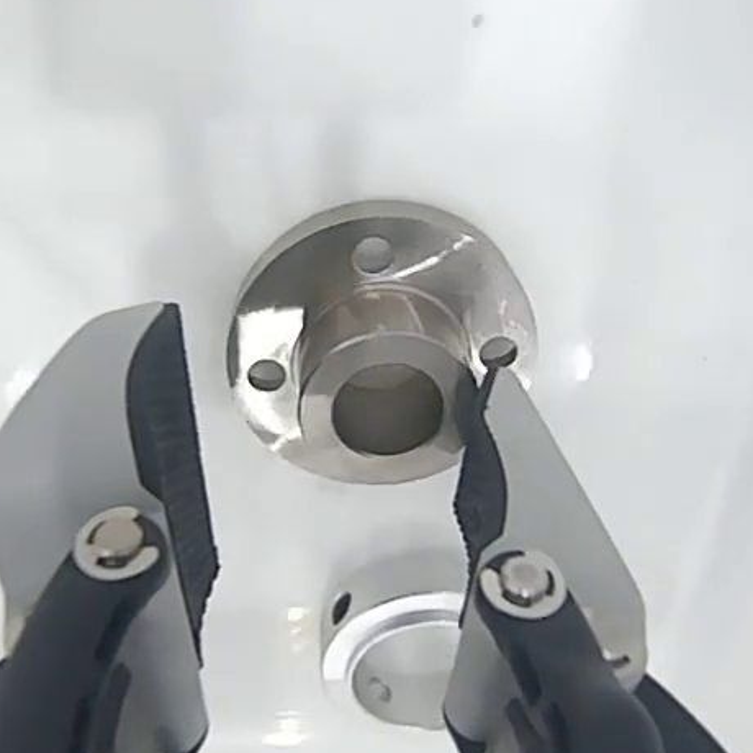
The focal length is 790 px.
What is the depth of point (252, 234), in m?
0.14
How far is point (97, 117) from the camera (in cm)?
12.7
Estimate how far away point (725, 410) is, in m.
0.16
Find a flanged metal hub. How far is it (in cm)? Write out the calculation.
Location: (374, 318)
Opposite edges: (286, 457), (459, 218)
Span in the image = √((459 − 286)² + (457 − 218)²) = 295 px
Actual span ≈ 5.3 cm
Distance = focal length × actual span / span in the image = 790 × 5.3 / 295 = 14.2 cm
